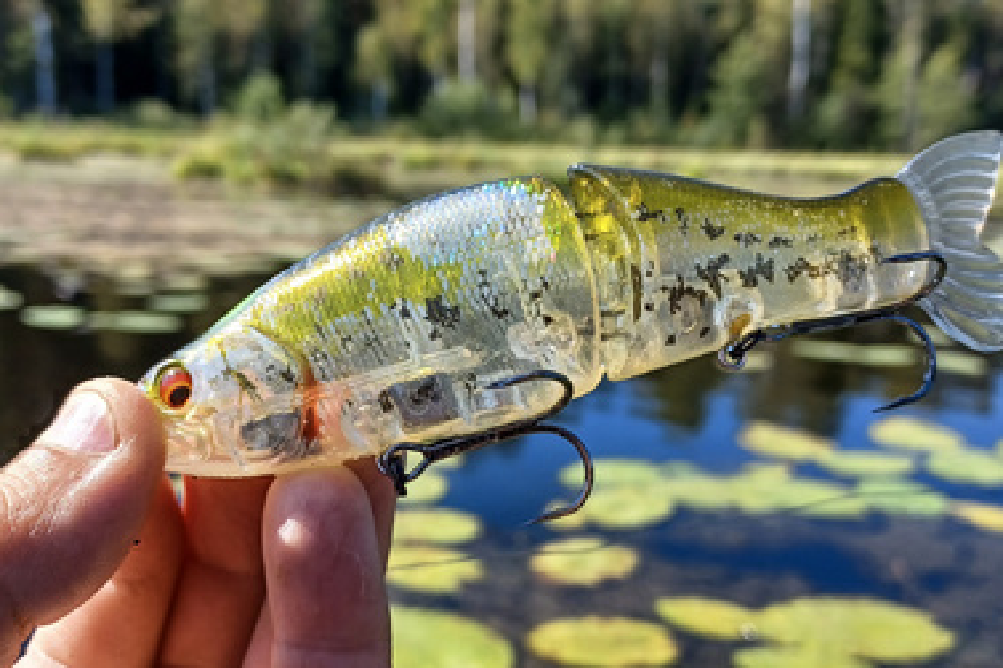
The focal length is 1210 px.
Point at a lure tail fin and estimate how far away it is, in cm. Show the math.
Pixel: (959, 243)
Opposite edges: (948, 139), (983, 349)
Size in the image = √((983 − 948)² + (349 − 139)²) = 213 px
Actual size ≈ 3.6 cm
Distance = focal length × actual size ÷ size in the image = 1210 × 3.6 ÷ 213 = 20.5 cm
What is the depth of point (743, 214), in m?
0.20
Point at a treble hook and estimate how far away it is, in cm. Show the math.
Pixel: (858, 318)
Opposite edges: (719, 355), (945, 275)
Size in the image = √((945 − 719)² + (355 − 275)²) = 240 px
Actual size ≈ 4.2 cm
Distance = focal length × actual size ÷ size in the image = 1210 × 4.2 ÷ 240 = 21.2 cm
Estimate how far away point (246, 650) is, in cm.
24.3
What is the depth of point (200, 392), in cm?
19.8
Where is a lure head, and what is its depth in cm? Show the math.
Pixel: (230, 405)
Opposite edges: (139, 384), (301, 421)
Size in the image = √((301 − 139)² + (421 − 384)²) = 166 px
Actual size ≈ 2.7 cm
Distance = focal length × actual size ÷ size in the image = 1210 × 2.7 ÷ 166 = 19.7 cm
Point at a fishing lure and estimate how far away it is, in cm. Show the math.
Pixel: (565, 310)
Opposite edges: (150, 397), (980, 222)
Size in the image = √((980 − 150)² + (397 − 222)²) = 848 px
Actual size ≈ 14.0 cm
Distance = focal length × actual size ÷ size in the image = 1210 × 14.0 ÷ 848 = 20.0 cm
